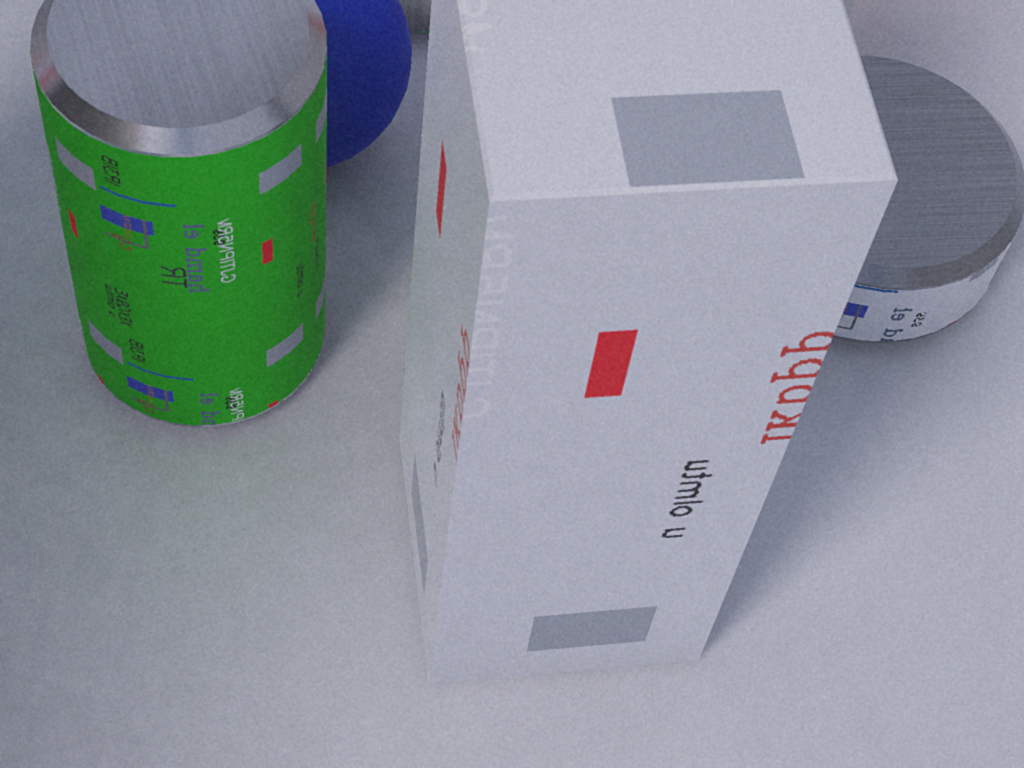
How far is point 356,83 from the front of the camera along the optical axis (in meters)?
0.512

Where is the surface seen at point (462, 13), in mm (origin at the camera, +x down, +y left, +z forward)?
(-65, 9, 327)

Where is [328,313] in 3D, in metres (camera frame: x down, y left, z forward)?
(-0.020, 0.052, 0.529)

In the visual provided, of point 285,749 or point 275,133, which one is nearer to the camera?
point 275,133

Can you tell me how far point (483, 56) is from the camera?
0.322 m

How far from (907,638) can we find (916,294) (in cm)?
9.5

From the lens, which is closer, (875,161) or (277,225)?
(875,161)

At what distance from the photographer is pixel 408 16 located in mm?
580

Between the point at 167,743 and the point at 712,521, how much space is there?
0.147 metres

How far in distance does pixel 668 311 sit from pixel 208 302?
0.497 feet

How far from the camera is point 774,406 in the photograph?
0.376 metres

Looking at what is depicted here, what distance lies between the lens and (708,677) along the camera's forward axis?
1.573 ft

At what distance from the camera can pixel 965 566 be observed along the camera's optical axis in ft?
1.652

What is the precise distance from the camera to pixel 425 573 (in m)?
0.460

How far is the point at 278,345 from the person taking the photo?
0.483 metres

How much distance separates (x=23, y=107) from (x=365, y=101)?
0.114 m

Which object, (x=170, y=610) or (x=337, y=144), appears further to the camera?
(x=337, y=144)
